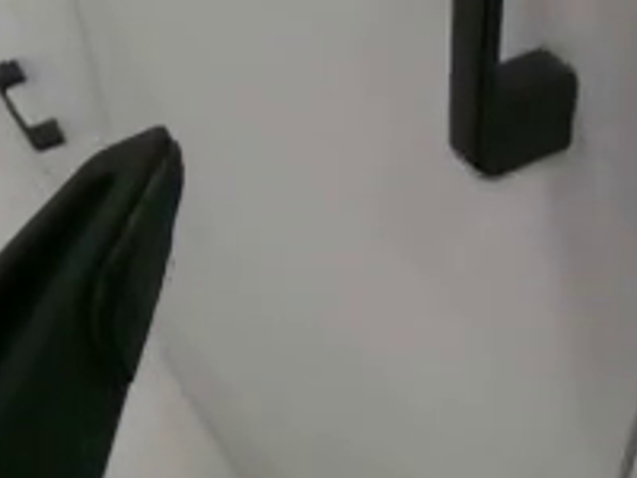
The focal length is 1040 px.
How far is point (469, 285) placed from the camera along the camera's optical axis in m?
0.25

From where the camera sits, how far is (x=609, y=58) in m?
0.16

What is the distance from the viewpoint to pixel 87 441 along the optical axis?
11.3cm

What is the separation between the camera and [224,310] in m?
0.57

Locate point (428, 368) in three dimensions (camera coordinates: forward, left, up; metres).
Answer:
(0.302, -0.033, -0.037)

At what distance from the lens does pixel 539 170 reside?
0.20 meters

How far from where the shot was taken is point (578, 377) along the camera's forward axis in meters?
0.22

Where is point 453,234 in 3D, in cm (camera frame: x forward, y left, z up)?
(24.4, -3.2, 0.1)

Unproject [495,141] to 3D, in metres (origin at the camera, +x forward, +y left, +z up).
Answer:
(0.177, -0.031, 0.017)

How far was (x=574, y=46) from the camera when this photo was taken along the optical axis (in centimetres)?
16.7

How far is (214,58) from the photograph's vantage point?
372mm

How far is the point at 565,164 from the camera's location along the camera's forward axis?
18.6 cm
